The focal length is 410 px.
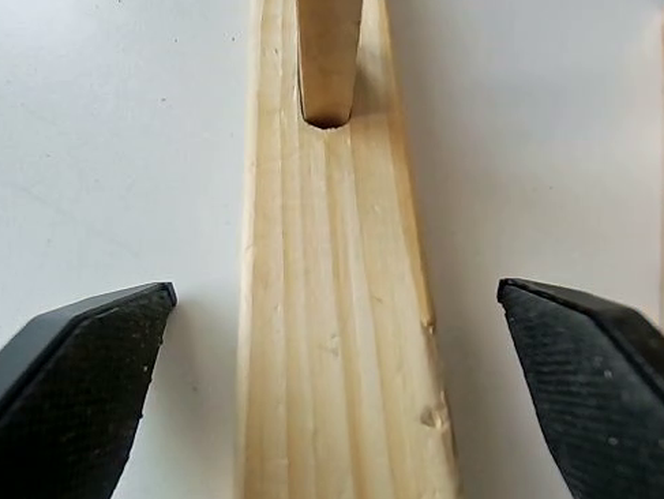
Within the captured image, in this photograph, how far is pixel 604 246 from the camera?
117 mm

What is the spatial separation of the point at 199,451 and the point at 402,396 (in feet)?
0.145

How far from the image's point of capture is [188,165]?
10.9 centimetres

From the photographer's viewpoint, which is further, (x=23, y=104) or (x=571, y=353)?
(x=23, y=104)

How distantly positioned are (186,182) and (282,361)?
56mm

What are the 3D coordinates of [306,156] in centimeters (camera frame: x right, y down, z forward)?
(-0.6, -2.1, 9.4)

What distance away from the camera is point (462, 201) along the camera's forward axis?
11.5 cm

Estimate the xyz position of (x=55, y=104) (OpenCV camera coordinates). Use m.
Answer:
(-0.074, -0.039, 0.111)

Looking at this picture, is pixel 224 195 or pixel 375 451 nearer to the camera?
pixel 375 451

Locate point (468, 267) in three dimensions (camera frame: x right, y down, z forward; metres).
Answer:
(0.035, 0.005, 0.108)

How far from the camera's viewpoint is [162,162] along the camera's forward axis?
0.108 metres

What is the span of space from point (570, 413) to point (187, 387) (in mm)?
75

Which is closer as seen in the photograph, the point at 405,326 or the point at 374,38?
the point at 405,326

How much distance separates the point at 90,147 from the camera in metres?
0.107

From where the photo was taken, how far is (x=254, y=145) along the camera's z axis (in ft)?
0.310

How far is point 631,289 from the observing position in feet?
0.373

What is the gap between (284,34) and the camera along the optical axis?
0.344ft

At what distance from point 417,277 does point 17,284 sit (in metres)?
0.089

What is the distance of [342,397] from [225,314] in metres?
0.035

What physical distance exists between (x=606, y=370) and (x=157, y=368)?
85 millimetres

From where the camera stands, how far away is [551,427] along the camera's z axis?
0.249 feet
